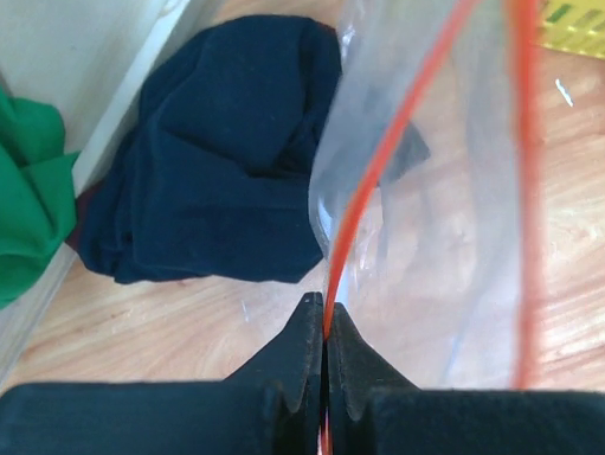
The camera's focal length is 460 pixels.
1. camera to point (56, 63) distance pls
Approx. 44.4 centimeters.
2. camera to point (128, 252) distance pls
Approx. 41.5 centimeters.
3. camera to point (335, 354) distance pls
Approx. 9.3 centimeters.
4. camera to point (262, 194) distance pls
Approx. 32.6 centimeters.
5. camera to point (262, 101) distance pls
Approx. 33.8 centimeters.
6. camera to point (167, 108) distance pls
Approx. 31.8 centimeters.
